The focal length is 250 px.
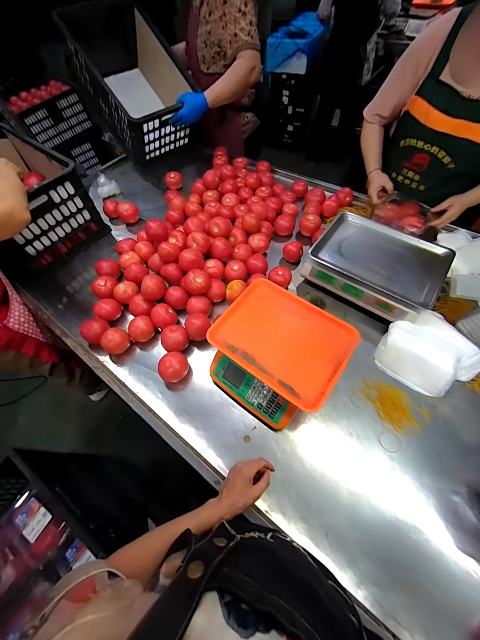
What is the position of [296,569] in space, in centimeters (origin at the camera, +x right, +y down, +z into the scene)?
(6.5, 28.2, 28.1)

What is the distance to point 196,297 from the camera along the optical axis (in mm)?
741

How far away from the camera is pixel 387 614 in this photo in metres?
0.425

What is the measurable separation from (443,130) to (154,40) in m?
1.265

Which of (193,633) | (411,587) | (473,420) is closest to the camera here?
(193,633)

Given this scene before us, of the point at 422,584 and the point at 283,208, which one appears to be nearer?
the point at 422,584

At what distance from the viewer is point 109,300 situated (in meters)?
0.759

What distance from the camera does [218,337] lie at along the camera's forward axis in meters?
0.591

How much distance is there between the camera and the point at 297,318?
616mm

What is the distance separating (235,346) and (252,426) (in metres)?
0.200

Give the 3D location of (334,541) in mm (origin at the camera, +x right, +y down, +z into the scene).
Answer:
(182, 427, 479)

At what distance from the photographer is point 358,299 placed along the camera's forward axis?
0.711 meters

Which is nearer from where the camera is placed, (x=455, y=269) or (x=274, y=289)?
(x=274, y=289)

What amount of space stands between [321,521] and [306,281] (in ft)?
2.033

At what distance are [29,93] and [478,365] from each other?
2.856m

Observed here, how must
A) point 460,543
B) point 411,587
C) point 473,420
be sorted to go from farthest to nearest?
point 473,420 > point 460,543 > point 411,587

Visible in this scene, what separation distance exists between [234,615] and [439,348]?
682 mm

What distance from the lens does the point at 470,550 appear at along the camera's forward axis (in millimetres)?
513

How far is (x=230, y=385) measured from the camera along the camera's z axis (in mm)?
617

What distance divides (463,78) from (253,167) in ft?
2.455

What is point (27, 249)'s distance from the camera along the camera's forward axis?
2.684 feet

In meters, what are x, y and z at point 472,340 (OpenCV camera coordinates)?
(0.587, 0.053, 0.624)

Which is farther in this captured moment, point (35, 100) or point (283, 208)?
point (35, 100)
